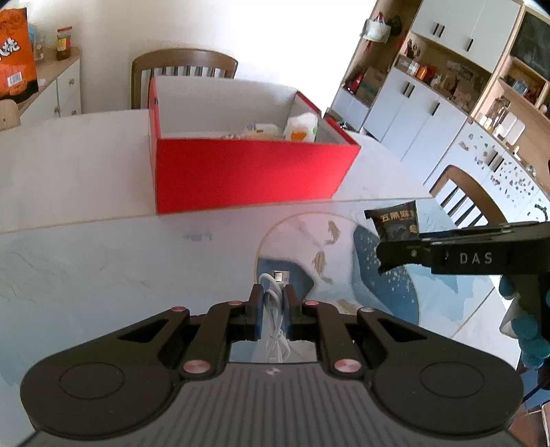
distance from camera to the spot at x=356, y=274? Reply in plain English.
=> The camera is separated from the spot at x=356, y=274 by 33.2 cm.
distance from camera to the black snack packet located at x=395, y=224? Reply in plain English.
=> The camera is separated from the black snack packet located at x=395, y=224 by 21.0 cm.
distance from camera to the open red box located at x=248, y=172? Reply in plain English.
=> The camera is separated from the open red box located at x=248, y=172 by 30.4 cm.
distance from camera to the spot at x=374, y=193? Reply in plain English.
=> The camera is separated from the spot at x=374, y=193 by 49.1 cm.
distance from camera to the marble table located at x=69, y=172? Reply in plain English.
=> The camera is separated from the marble table located at x=69, y=172 by 29.4 cm.
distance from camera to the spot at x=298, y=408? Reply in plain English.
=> The camera is separated from the spot at x=298, y=408 by 4.5 cm.
